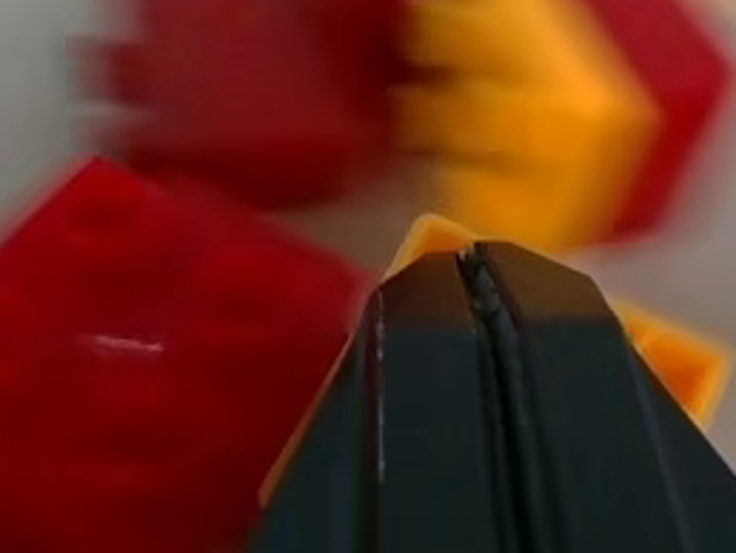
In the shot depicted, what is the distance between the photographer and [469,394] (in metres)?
0.07

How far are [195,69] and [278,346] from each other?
48 mm

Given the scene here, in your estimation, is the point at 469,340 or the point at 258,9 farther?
the point at 258,9

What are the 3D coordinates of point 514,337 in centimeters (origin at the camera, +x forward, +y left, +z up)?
(7.4, -1.0, -0.4)

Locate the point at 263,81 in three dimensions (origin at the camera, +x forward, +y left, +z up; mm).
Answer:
(144, 13, 25)

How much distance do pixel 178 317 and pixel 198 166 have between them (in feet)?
0.11

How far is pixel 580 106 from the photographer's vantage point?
0.423 ft

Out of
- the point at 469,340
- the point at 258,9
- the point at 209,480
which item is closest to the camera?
the point at 469,340

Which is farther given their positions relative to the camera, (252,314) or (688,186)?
(688,186)

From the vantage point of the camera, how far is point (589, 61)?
133 millimetres

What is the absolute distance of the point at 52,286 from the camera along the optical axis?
4.44 inches

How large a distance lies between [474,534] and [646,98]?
0.271 feet

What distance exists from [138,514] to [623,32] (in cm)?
8.2

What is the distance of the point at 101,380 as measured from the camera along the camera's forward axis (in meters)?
0.11

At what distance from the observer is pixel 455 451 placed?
0.07 meters

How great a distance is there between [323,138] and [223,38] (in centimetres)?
2.1

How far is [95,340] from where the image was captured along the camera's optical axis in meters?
0.11

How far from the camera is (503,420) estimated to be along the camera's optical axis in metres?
0.07

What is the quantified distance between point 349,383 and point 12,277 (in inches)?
1.99

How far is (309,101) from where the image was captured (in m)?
0.14

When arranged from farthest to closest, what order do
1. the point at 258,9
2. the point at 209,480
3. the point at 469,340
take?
1. the point at 258,9
2. the point at 209,480
3. the point at 469,340

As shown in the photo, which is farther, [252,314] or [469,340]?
[252,314]

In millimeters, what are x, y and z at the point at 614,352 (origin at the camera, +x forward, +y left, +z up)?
(73, -16, -5)
